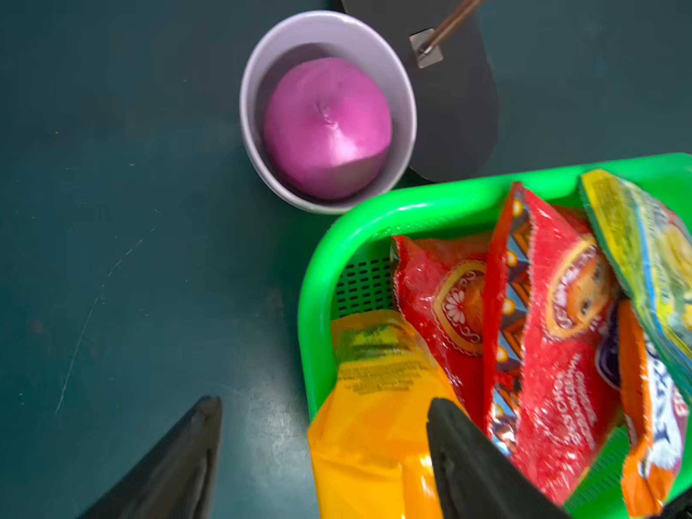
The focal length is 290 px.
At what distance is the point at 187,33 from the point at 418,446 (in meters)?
0.273

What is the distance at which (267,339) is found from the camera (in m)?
0.236

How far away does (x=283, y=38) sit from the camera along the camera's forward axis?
0.551 feet

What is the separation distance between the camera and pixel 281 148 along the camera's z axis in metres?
0.173

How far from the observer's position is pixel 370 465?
0.361 ft

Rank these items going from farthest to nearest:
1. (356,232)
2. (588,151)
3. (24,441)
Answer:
(588,151)
(24,441)
(356,232)

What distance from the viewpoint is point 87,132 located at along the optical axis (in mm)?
182

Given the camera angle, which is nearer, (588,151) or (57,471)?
(57,471)

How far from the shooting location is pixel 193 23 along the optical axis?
19.9cm

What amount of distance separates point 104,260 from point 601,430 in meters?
0.379

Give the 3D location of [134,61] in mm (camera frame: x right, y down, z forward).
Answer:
(-147, -129, 188)

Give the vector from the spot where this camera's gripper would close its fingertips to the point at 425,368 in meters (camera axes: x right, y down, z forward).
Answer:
(0.045, 0.001, 0.050)

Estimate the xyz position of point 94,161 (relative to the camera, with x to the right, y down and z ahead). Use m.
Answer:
(-0.172, -0.063, 0.185)

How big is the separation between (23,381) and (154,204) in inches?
5.48

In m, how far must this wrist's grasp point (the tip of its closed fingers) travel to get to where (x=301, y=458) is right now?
0.199

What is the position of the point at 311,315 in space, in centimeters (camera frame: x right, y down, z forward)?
(-1.8, 2.7, 15.0)

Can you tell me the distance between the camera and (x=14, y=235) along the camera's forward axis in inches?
6.79

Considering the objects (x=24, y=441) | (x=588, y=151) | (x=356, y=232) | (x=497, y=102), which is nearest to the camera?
(x=356, y=232)

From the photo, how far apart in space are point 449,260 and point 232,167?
0.183 m

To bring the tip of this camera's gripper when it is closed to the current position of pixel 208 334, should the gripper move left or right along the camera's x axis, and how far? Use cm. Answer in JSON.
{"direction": "left", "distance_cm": 10.0}

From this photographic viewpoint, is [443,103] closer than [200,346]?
No

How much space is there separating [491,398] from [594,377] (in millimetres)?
107

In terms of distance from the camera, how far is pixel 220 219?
21.6 centimetres

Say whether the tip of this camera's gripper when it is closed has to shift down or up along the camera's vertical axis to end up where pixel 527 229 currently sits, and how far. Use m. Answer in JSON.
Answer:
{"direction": "up", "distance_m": 0.064}

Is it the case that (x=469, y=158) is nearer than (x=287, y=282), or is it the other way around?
(x=287, y=282)

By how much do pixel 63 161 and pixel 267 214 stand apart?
0.138 m

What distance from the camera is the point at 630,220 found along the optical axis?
0.631 feet
